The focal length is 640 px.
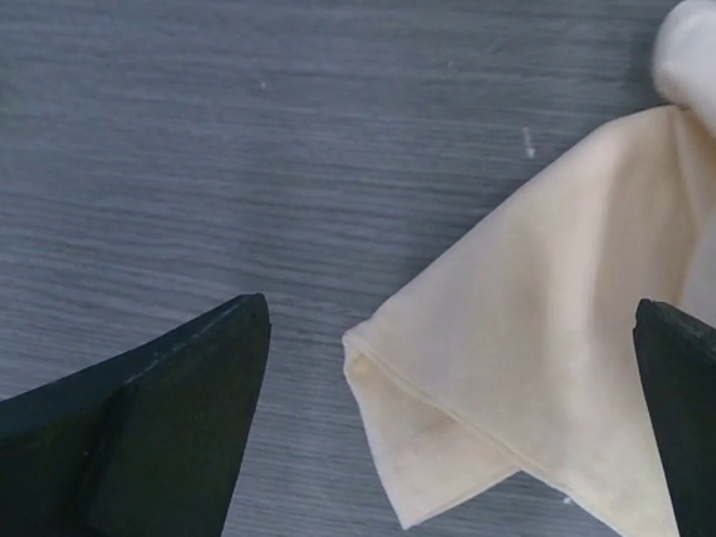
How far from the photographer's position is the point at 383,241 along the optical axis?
0.226 metres

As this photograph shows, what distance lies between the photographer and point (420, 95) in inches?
8.95

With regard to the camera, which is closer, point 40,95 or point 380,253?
point 380,253

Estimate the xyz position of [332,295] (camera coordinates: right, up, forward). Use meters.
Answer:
(-0.008, -0.009, 0.230)

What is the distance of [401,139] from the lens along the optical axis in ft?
0.748

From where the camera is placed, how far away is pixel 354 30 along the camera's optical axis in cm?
23.7

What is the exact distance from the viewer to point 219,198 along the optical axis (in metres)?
0.245

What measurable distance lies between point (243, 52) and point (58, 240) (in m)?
0.100

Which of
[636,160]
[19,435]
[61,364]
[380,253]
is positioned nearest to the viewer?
[19,435]

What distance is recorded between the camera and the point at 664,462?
0.124 meters

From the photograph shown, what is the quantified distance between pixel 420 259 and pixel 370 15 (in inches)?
3.69

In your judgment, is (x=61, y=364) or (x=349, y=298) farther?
(x=61, y=364)

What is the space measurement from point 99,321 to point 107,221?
3.7 cm

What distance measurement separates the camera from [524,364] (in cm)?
19.6

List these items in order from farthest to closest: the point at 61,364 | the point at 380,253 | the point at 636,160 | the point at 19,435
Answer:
the point at 61,364, the point at 380,253, the point at 636,160, the point at 19,435

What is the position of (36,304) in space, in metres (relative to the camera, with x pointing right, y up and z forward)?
(-0.118, -0.013, 0.261)

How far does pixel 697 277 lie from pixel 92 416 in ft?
0.439

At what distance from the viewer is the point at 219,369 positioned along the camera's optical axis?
126mm

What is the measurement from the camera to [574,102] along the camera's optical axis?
21.2 centimetres

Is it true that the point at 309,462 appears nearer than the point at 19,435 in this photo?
No

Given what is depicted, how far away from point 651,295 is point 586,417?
0.043 m

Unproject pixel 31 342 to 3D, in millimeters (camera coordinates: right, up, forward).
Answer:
(-119, -27, 260)

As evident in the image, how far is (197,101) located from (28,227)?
0.081m
